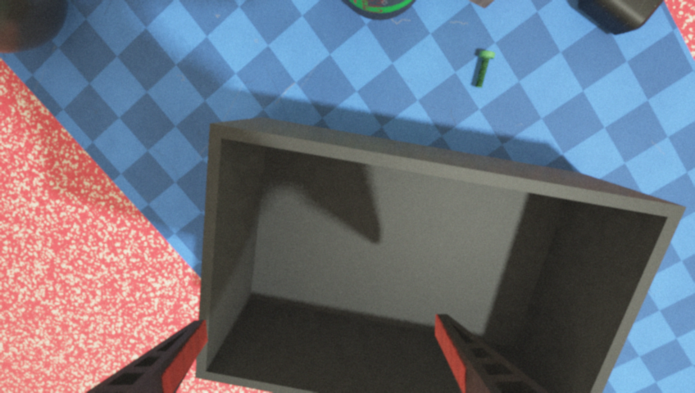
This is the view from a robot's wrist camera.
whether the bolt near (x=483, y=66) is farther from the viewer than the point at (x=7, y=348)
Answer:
nope
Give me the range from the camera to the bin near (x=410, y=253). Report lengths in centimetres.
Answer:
The distance from the camera to the bin near (x=410, y=253) is 20.8 centimetres.
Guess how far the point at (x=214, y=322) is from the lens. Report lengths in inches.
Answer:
The camera sees the point at (x=214, y=322) at a depth of 6.4 inches.
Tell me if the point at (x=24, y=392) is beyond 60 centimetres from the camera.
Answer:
nope
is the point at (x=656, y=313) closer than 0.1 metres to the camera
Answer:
nope
